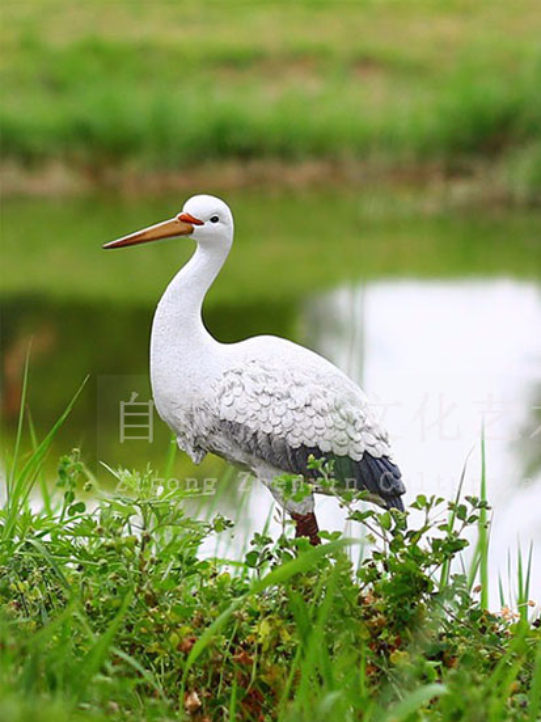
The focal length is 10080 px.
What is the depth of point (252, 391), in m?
9.86
